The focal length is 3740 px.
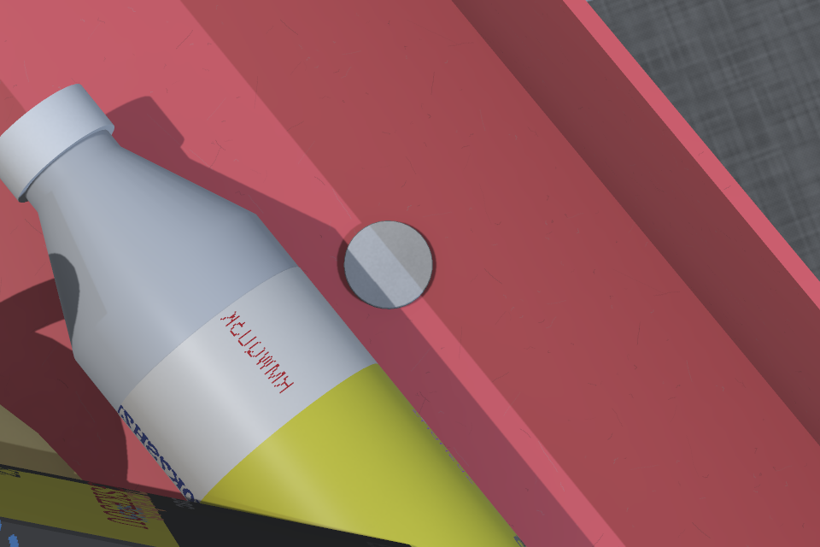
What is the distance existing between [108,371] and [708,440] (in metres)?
0.155

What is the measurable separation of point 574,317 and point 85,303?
5.06 inches

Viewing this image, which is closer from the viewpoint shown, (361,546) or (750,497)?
(361,546)

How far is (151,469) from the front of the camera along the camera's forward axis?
937mm

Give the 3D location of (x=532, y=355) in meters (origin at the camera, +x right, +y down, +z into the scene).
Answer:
(0.031, 0.021, 0.943)

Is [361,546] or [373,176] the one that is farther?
[373,176]

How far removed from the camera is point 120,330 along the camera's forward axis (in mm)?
890

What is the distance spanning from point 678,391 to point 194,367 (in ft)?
0.432

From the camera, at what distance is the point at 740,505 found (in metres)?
0.937

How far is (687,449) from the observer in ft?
3.082

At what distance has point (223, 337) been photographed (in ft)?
2.904

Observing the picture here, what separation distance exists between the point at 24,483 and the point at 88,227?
0.085 metres

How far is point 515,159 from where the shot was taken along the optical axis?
0.951m

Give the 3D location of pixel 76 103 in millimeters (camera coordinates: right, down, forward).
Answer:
(-81, -41, 911)

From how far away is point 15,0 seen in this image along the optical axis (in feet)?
3.134

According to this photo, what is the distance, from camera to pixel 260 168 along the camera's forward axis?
0.949 m

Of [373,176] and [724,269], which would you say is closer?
[724,269]
